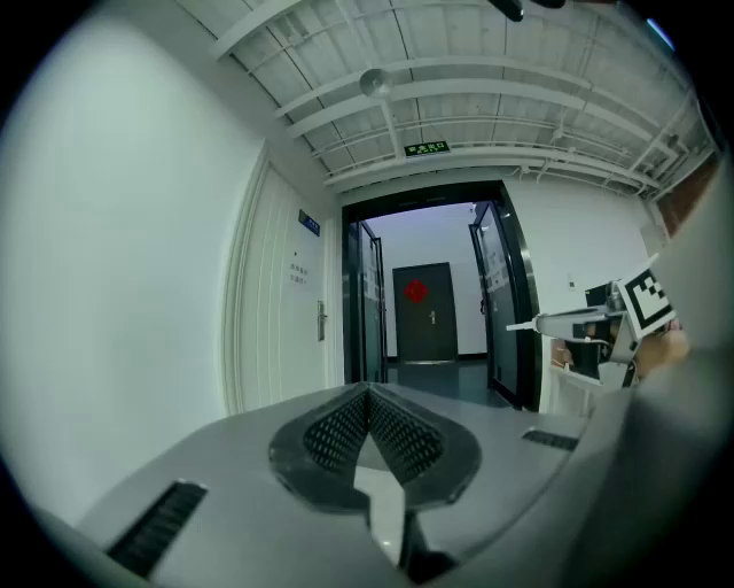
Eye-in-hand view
depth check: point (431, 229) vs point (451, 340), which is farther
Tell me briefly.
Answer: Point (431, 229), by depth.
checking depth order, point (341, 196) or point (434, 296) nearer the camera? Tell me briefly.
Answer: Point (341, 196) is nearer.
What distance is point (282, 225) from the camera at? Tell me briefly.
Answer: It's 1.08 m away.
How far does point (349, 193) lie from the point of view of this shot? Tell me briefly.
Answer: It's 2.05 m away.
distance from point (431, 229) to point (341, 196)? Tell me briefly.
Answer: 3.04 m
